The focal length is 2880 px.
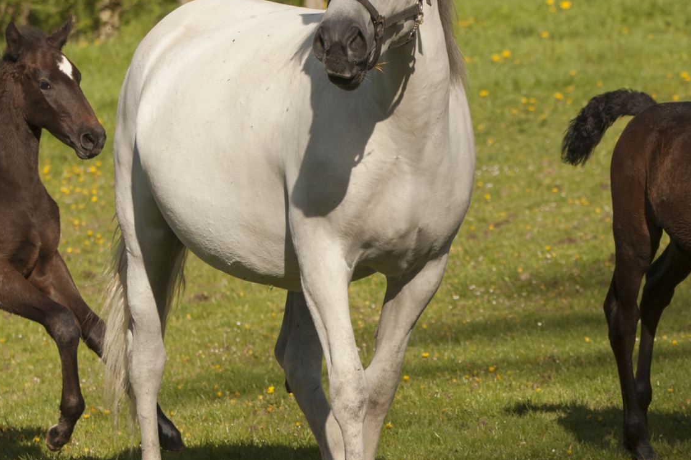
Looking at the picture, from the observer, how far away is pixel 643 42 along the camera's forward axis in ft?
123

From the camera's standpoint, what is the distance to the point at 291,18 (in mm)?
14756

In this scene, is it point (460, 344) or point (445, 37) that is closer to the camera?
point (445, 37)

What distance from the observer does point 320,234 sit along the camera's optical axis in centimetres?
1239

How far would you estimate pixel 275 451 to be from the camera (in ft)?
54.7

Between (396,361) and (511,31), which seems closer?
(396,361)

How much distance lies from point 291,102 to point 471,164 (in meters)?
0.87

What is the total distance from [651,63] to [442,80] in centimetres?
2370

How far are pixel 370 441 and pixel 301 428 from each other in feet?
14.2

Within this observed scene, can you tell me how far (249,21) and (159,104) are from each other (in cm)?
74

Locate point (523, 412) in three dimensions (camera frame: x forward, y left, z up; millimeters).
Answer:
(17302, -1069, -1099)

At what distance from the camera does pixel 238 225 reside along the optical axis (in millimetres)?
13463

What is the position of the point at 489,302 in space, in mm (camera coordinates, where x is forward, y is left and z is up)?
(22872, -1145, -573)

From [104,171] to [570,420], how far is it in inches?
646

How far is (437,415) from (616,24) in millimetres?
22840

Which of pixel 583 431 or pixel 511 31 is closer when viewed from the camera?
pixel 583 431

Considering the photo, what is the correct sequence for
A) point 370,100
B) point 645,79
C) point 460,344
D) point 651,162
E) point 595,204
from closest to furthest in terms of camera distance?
1. point 370,100
2. point 651,162
3. point 460,344
4. point 595,204
5. point 645,79

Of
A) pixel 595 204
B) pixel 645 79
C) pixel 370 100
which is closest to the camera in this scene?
pixel 370 100

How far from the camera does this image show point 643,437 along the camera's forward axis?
15.5 meters

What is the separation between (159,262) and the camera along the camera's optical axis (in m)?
15.1

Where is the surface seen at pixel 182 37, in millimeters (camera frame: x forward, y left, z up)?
(15555, 878, 1042)

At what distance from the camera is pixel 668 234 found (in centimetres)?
1626

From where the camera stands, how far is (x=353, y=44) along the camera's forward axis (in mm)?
10585
